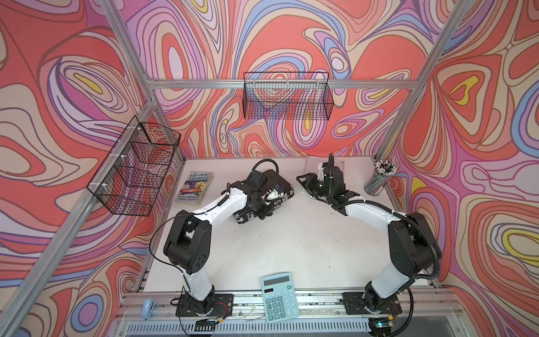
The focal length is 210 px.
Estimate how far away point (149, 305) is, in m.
0.719
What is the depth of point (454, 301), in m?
0.770
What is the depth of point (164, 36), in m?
0.783
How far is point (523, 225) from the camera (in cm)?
54.4
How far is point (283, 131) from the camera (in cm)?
113.2
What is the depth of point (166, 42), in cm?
79.7
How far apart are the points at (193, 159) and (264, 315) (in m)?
0.907
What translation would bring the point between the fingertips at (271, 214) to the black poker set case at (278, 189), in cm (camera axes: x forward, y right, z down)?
-8.2, 2.9, -11.5
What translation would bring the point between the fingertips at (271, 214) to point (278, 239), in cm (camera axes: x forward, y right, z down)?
2.2, 3.0, 11.3
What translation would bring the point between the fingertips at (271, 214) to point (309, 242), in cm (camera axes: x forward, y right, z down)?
1.6, 16.8, 12.3
